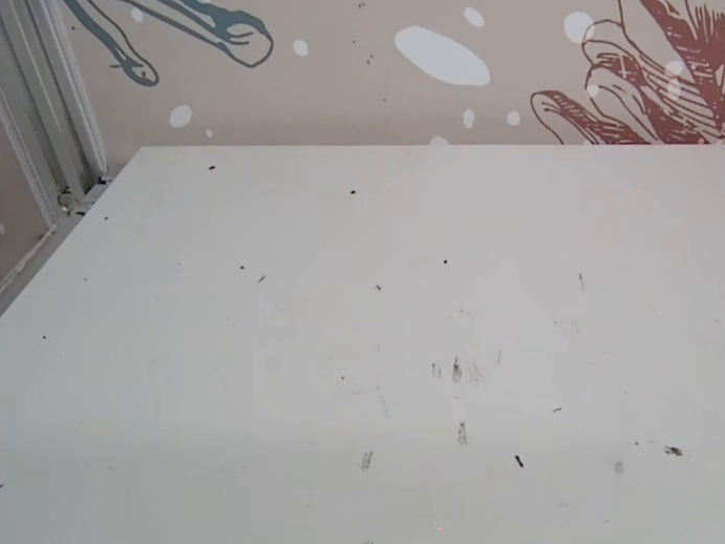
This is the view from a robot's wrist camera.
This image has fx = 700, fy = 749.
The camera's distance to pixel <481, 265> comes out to thirty-eight centimetres.
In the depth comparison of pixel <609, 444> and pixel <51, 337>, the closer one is pixel <609, 444>.
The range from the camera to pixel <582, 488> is twenty-five centimetres.
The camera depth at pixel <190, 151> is fifty-two centimetres.
